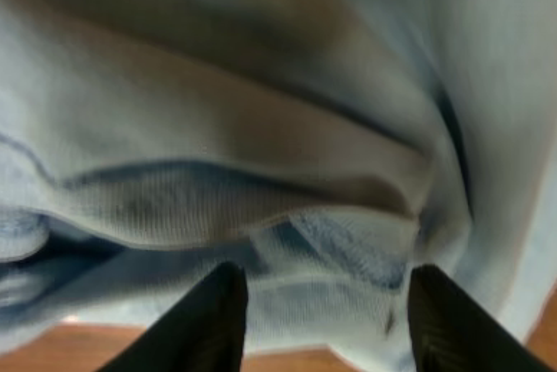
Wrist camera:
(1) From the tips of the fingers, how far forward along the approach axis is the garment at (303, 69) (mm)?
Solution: 32 millimeters
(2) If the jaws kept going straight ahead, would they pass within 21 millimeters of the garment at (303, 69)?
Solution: nope
